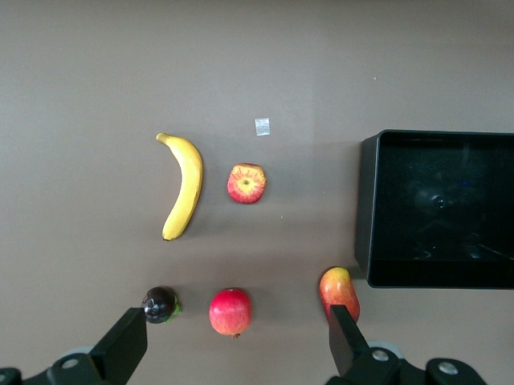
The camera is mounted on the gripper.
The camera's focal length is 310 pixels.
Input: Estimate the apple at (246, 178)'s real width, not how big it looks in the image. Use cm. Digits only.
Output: 6
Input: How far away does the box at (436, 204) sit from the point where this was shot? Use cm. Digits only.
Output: 58
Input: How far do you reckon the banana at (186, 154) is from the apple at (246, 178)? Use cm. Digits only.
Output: 12
